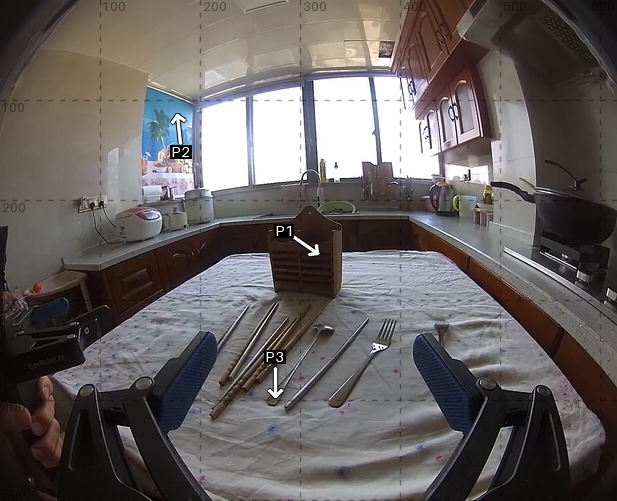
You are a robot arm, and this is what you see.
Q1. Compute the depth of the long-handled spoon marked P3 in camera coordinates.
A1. Approximately 237mm.

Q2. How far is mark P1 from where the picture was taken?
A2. Approximately 475mm.

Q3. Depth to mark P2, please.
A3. Approximately 1880mm.

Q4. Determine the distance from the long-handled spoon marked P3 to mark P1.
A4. Approximately 297mm.

